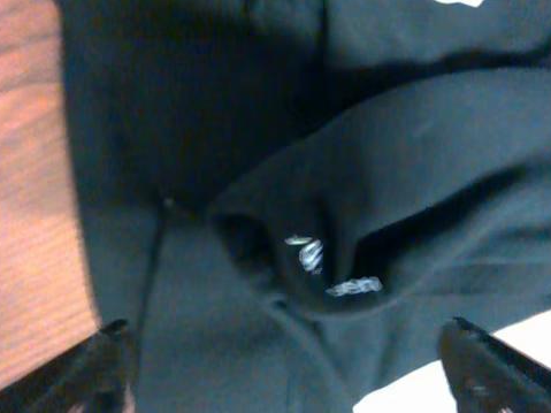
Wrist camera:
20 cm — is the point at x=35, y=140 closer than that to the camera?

Yes.

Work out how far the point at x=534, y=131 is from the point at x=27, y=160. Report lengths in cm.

20.2 cm.

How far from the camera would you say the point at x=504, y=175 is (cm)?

13.3 cm.

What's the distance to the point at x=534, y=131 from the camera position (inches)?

5.0 in.

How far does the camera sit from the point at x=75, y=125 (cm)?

15.9 cm.

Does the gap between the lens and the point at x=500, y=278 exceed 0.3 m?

No.

